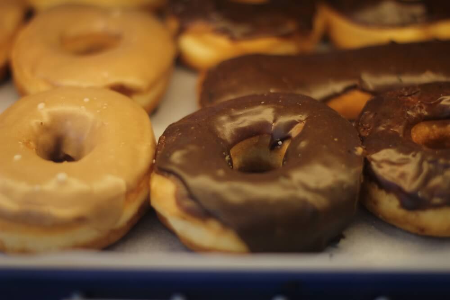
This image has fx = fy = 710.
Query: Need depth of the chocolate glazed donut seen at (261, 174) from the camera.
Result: 30.5 centimetres
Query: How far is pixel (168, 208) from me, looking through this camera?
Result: 30.7 centimetres
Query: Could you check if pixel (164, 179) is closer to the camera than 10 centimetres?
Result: nope
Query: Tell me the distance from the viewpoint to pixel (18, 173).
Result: 30.7 centimetres
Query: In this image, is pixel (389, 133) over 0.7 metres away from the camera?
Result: nope
